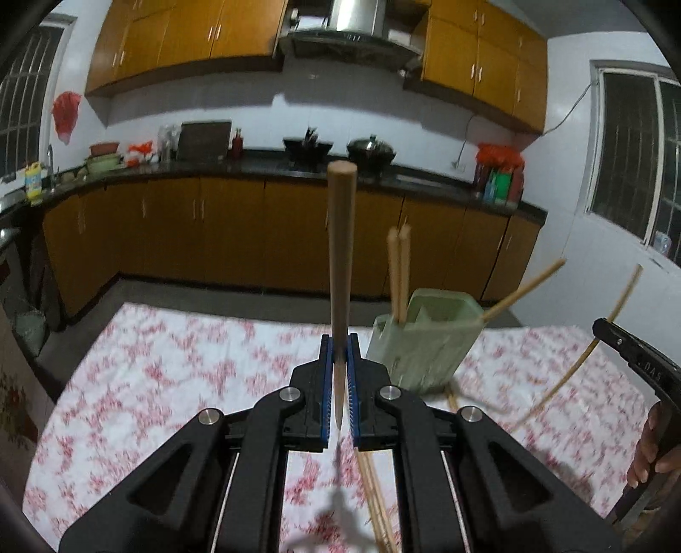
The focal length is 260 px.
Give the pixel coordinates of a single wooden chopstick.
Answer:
[341,264]

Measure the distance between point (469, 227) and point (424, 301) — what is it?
56.62 inches

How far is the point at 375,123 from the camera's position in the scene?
66.77 inches

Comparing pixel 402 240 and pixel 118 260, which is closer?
pixel 402 240

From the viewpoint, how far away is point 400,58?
1215 millimetres

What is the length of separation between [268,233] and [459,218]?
115.6 cm

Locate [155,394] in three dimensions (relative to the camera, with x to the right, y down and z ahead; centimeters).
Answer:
(-24.9, 16.1, 26.4)

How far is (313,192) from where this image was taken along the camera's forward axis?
1347 millimetres

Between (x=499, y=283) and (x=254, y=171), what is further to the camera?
(x=499, y=283)

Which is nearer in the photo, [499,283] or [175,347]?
[175,347]

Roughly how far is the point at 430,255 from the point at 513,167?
43.67 inches

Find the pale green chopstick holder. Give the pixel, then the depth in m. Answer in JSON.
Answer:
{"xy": [422, 345], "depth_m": 0.284}

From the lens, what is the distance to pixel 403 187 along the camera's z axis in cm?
139.6

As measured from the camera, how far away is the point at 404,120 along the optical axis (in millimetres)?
1693

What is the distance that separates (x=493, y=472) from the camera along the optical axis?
4.1 cm

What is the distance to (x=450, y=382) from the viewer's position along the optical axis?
380 millimetres

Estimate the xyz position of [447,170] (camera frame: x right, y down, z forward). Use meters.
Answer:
(0.875, -0.860, 1.894)

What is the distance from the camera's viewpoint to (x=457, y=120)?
1.698 m

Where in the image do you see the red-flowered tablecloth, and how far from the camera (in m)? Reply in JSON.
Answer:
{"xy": [170, 362], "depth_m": 0.321}

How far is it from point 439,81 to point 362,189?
94.4cm
